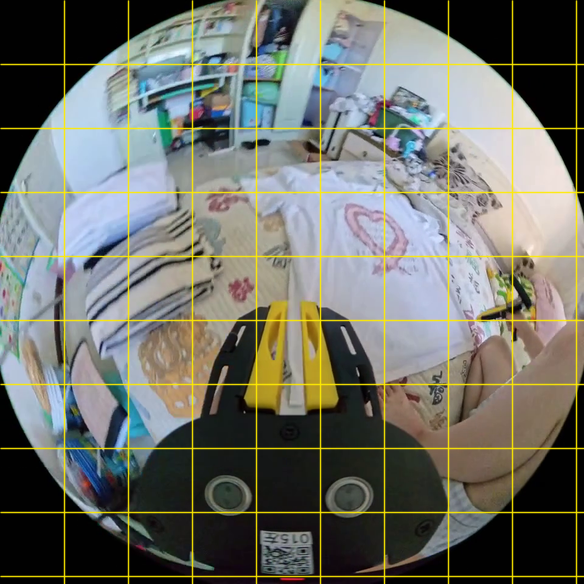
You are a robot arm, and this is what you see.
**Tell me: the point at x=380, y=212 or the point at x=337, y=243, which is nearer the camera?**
The point at x=337, y=243.

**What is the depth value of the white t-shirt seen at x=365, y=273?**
The white t-shirt seen at x=365, y=273 sits about 15.8 inches away.

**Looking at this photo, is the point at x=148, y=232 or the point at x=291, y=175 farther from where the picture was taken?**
It would be the point at x=291, y=175.

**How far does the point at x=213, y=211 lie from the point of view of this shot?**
It's about 15.7 inches away.

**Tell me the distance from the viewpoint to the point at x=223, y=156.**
52.0 inches from the camera.

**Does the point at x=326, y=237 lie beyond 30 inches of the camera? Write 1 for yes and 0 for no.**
0

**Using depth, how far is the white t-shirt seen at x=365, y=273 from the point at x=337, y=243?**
About 4.2 inches, straight-line.

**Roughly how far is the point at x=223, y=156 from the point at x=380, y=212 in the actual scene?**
Close to 68.6 inches.

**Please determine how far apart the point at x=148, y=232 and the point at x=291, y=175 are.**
Just about 20.0 inches.

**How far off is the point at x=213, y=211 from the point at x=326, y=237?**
Around 12.3 inches.

